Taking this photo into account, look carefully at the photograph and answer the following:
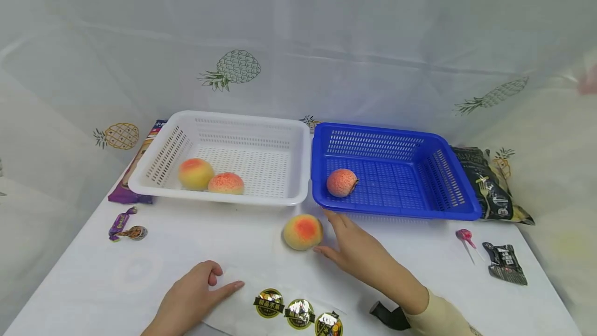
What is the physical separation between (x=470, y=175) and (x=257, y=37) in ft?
2.000

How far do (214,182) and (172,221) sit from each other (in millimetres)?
141

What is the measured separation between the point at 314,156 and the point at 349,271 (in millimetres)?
266

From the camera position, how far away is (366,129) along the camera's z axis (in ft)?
1.885

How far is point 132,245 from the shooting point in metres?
0.431

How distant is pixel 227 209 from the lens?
19.39 inches

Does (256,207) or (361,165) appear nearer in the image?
(256,207)

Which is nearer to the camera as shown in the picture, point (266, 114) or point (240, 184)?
point (240, 184)

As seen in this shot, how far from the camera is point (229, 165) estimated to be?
0.569 meters

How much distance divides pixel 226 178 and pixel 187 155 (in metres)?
0.187

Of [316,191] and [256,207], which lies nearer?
[316,191]

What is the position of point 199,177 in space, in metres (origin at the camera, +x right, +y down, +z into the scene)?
(-0.219, 0.024, 0.474)

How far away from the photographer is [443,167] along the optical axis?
1.758ft

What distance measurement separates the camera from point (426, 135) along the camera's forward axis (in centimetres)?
56.3

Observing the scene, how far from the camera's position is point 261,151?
1.985ft

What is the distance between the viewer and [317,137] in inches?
20.51

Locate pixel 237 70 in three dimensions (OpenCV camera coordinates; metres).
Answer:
(-0.135, -0.241, 0.474)

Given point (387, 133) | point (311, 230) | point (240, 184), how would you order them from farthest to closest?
point (387, 133) → point (240, 184) → point (311, 230)

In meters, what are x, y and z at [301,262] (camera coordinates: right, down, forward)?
(0.007, 0.216, 0.437)

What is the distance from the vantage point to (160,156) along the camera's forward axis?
47.2 cm

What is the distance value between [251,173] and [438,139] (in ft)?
1.621

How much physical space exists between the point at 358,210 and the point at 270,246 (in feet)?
0.679

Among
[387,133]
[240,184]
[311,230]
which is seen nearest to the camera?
[311,230]
